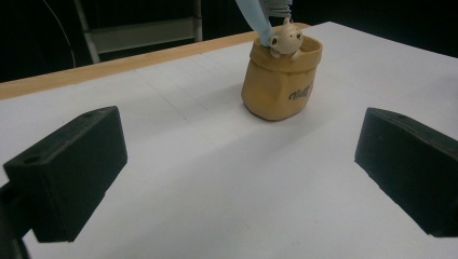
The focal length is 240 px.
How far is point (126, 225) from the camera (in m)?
0.165
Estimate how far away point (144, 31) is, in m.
1.592
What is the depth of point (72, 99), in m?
0.284
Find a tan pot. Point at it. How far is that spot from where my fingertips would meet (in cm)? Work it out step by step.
Where the fingertips would meet: pixel (239, 119), depth ≈ 10.8 cm
Tan pot: pixel (277, 89), depth ≈ 24.2 cm
Forward = object depth - fingertip depth = 24.2 - 10.8 = 13.4 cm
Right of the fingertips ≈ 4.4 cm
Down from the fingertips ≈ -3.8 cm
Distance = √(forward² + right² + down²) = √(13.4² + 4.4² + (-3.8)²) = 14.6 cm
